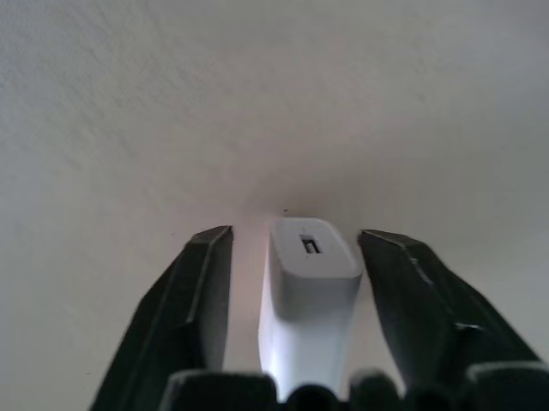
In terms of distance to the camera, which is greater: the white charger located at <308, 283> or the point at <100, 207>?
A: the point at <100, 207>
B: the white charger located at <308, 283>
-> A
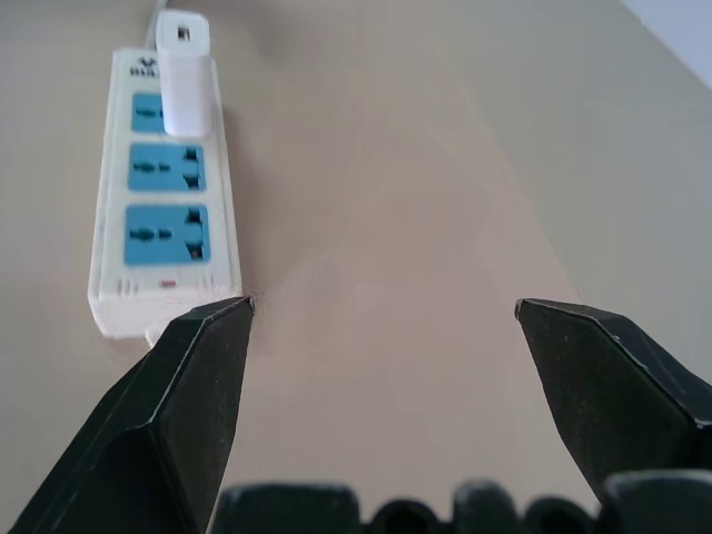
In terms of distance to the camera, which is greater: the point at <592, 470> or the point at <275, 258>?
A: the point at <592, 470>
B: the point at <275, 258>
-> B
